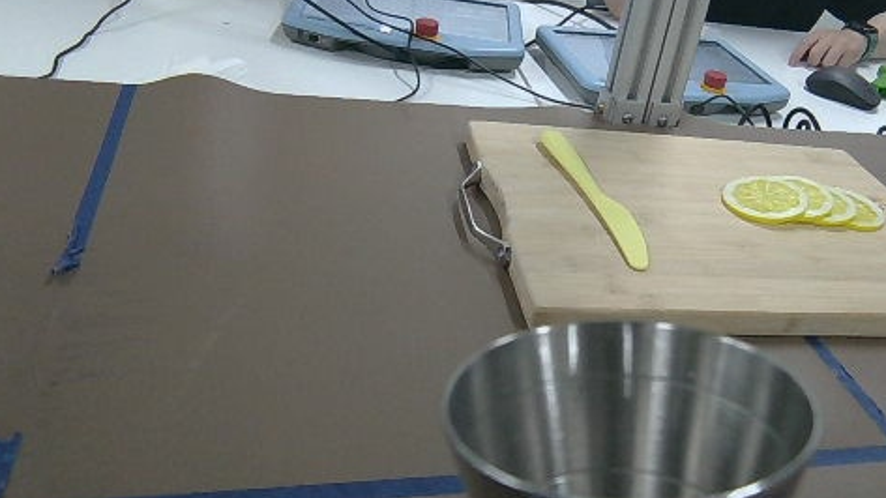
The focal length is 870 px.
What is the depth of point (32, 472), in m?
0.330
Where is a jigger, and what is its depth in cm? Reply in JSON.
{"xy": [632, 454], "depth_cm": 14.5}
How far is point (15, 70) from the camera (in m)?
0.856
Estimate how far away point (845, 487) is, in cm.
40.6
